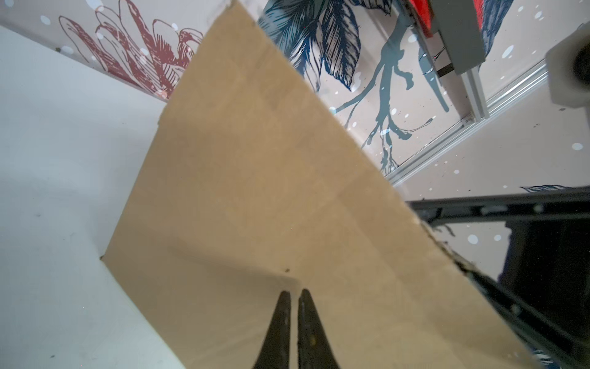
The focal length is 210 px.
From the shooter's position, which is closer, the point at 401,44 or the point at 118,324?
the point at 118,324

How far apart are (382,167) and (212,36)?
2.477ft

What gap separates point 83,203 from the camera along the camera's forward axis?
0.663 feet

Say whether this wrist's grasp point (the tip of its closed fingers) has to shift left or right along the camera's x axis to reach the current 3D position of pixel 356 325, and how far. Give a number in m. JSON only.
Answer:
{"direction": "right", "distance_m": 0.028}

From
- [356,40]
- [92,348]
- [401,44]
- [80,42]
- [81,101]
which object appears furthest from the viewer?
[401,44]

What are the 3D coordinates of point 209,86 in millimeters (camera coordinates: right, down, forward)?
(-36, -37, 88)

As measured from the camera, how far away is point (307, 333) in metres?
0.068

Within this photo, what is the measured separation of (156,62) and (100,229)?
0.914ft

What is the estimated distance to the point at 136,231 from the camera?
0.471 ft

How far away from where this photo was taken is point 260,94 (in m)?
0.082

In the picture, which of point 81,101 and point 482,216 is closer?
point 482,216

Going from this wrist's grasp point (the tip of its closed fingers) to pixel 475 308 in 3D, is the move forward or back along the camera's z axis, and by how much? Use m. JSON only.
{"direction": "back", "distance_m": 0.017}

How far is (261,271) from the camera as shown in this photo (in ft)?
0.345

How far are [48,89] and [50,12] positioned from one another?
12.4cm

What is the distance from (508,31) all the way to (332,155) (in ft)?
2.284

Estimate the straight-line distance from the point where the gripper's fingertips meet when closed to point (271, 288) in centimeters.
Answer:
1.5

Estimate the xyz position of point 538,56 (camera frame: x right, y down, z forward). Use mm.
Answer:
(644, -304, 544)

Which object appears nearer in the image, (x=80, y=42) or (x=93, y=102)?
(x=93, y=102)

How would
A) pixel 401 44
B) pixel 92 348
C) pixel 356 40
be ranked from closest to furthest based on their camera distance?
pixel 92 348 → pixel 356 40 → pixel 401 44

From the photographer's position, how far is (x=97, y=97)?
277 millimetres

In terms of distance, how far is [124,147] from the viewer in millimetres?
263

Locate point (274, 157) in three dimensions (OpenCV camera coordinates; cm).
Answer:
(-0.8, -0.9, 8.7)

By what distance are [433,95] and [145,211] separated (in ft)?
2.235

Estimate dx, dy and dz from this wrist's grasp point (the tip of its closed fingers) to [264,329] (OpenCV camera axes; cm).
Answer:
(-1.5, 2.4, 1.7)

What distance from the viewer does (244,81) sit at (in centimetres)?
8.3

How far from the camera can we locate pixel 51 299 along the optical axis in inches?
6.15

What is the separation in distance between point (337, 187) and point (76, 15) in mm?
436
